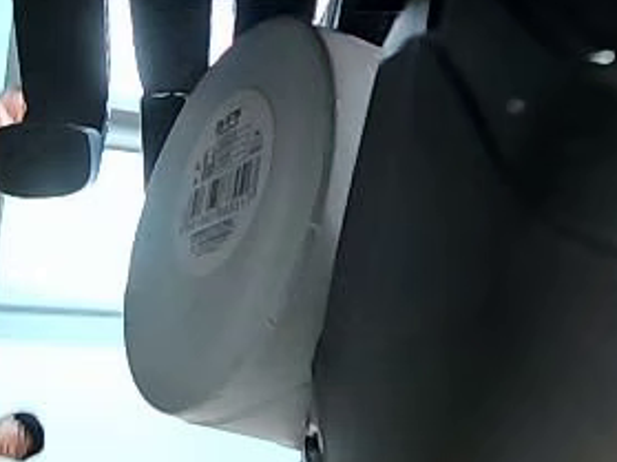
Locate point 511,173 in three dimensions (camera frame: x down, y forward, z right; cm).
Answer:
(-0.4, 4.7, 1.4)

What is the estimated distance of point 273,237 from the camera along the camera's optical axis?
0.08 meters

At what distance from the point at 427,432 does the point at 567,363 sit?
1.3 cm

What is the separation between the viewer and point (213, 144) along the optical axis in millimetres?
108

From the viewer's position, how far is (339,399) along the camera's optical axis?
0.07 m

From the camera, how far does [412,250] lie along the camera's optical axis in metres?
0.06

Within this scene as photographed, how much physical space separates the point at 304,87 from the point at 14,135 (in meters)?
0.08

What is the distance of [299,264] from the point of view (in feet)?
0.25

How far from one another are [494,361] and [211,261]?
1.99 inches

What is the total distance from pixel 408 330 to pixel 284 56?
0.169 feet

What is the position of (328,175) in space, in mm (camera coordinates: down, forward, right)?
(-7, 78, 2)

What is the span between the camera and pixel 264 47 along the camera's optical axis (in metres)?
0.10

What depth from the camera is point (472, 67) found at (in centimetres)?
5.0

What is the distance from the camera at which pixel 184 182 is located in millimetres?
111

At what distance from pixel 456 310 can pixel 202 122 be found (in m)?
0.07

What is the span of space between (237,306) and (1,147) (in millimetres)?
79

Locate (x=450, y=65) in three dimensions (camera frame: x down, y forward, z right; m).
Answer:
(-0.013, 0.052, 0.011)

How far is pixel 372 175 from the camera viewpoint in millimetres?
63
